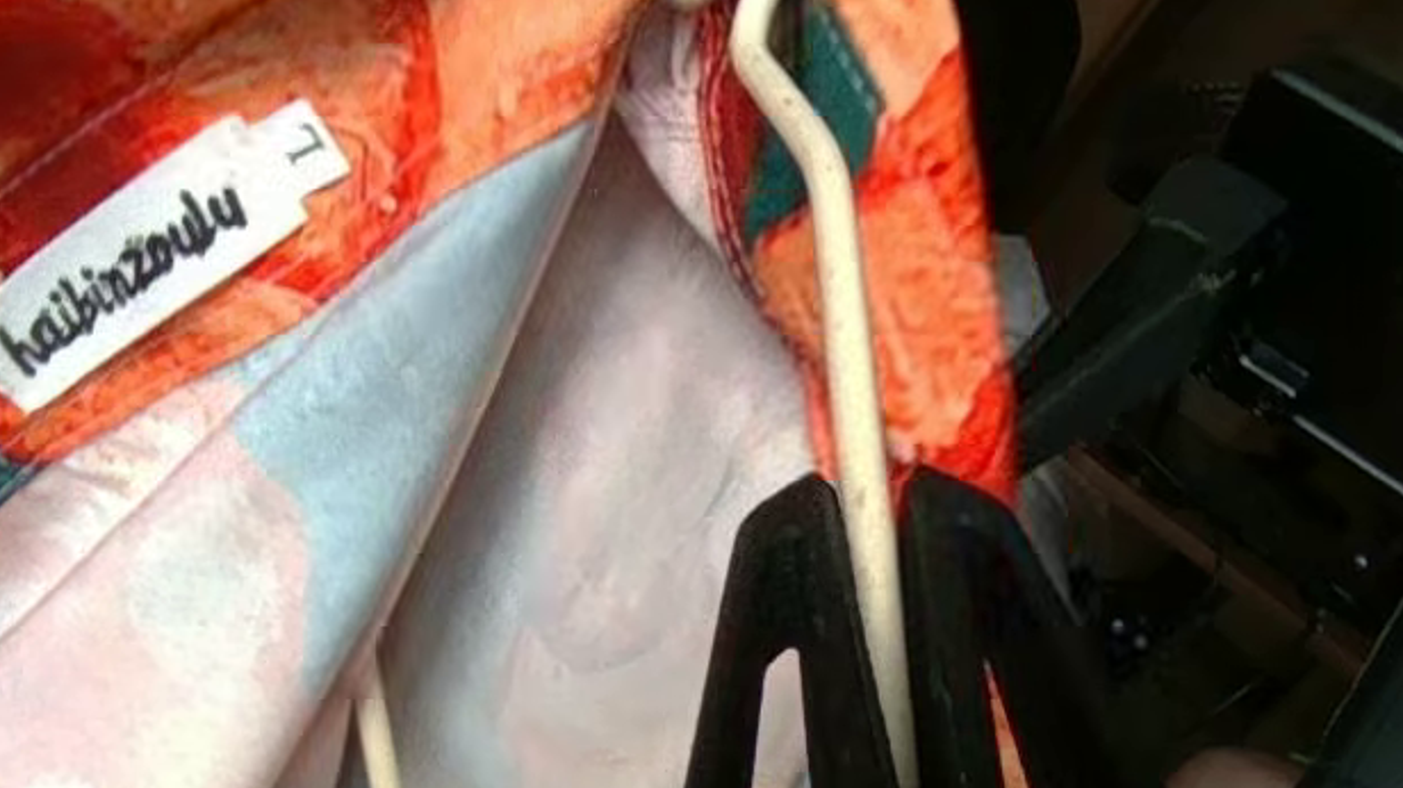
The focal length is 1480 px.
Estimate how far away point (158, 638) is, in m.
0.188
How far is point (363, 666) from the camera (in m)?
0.211
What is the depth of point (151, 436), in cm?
19.3
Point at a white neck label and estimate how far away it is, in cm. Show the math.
Position in the image: (208, 203)
Endpoints: (107, 197), (185, 306)
Size in pixels = √((185 - 107)² + (306 - 197)²) = 134 px
Physical size ≈ 1.5 cm
Distance from the camera = focal length · physical size / size in pixels = 1480 · 1.5 / 134 = 16.6 cm
